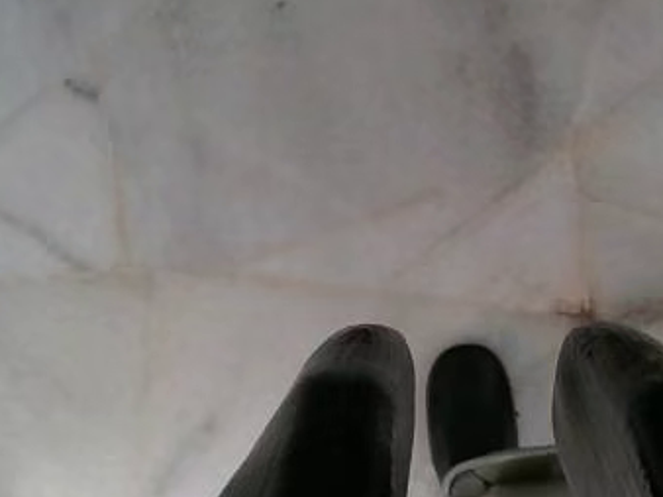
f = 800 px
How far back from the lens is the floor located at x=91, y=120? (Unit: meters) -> 0.696 m
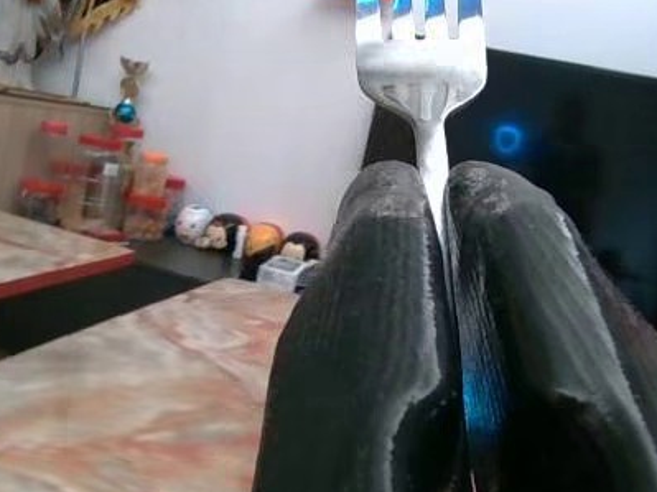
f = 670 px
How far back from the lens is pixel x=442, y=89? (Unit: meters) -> 0.115 m
